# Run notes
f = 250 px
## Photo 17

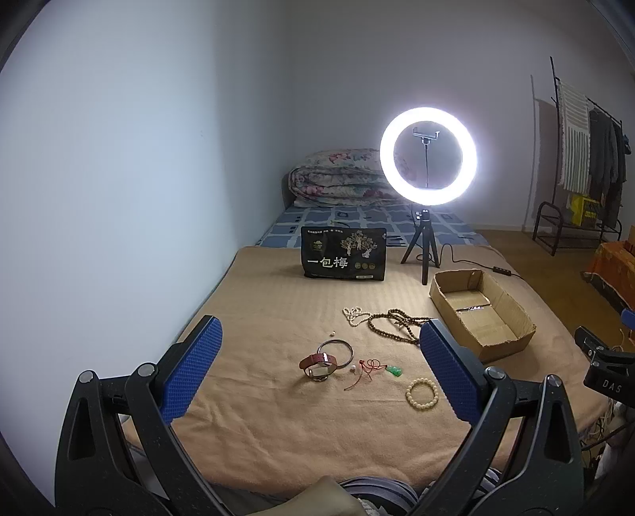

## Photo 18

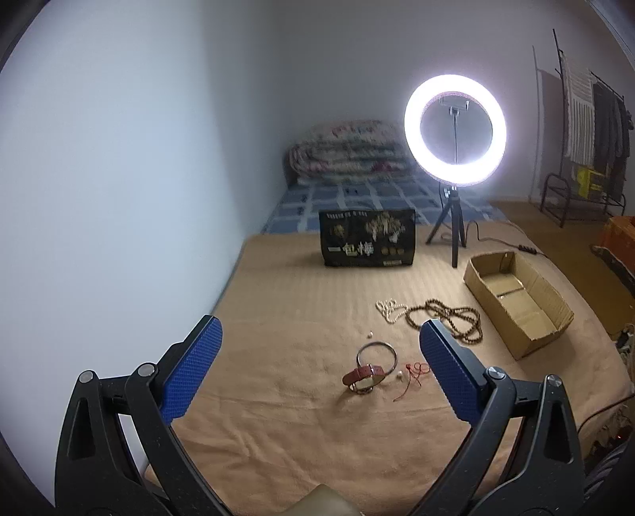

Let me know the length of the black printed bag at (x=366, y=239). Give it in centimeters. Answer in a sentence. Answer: I make the black printed bag at (x=366, y=239) about 23.4 centimetres.
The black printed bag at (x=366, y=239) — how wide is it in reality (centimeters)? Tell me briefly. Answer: Roughly 14.2 centimetres.
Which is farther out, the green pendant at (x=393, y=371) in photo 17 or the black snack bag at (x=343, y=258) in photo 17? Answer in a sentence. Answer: The black snack bag is deeper.
